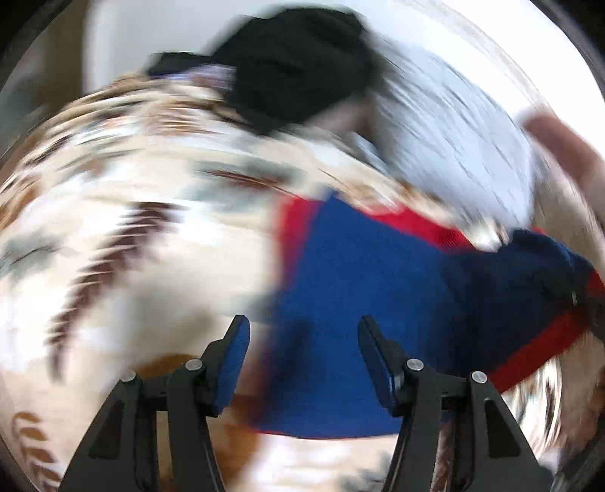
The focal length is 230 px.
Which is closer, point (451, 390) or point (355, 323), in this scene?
point (451, 390)

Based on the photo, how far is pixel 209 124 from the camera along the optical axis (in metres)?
0.364

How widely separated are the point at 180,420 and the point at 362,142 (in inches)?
18.56

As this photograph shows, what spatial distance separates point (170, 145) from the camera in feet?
0.944

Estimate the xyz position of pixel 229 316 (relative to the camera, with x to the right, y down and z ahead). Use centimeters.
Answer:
(-5.9, 4.8, 18.1)

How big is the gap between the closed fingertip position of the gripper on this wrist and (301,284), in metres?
0.061

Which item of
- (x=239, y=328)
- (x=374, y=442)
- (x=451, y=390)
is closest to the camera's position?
(x=451, y=390)

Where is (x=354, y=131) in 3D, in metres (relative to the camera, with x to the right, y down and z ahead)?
(0.125, -0.296, 0.471)

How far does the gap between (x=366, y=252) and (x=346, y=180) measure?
0.171 meters

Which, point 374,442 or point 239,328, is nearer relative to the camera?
point 239,328

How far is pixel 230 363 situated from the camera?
8.3 cm

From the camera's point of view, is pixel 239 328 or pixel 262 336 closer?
pixel 239 328

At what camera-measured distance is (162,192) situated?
23.4 cm

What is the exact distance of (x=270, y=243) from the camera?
239 mm

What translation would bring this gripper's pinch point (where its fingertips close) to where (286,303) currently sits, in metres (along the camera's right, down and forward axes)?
(-0.011, 0.000, 0.050)

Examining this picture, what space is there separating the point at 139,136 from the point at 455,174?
587mm

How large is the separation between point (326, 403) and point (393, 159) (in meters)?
0.394

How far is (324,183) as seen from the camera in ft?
1.107

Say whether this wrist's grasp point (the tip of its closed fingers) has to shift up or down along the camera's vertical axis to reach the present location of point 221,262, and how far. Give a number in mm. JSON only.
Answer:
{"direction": "up", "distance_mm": 32}

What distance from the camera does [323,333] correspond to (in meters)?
0.175

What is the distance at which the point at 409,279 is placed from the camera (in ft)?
0.775

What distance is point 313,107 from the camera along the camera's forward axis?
408mm

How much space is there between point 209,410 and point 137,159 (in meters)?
0.339

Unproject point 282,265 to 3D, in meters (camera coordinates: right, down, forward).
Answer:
(-0.018, 0.006, 0.227)

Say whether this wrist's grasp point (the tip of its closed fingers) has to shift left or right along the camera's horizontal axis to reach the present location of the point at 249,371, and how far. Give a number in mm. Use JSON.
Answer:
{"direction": "left", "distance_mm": 39}

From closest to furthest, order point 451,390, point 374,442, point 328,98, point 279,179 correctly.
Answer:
point 451,390, point 374,442, point 279,179, point 328,98

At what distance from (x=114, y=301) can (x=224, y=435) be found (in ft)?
0.463
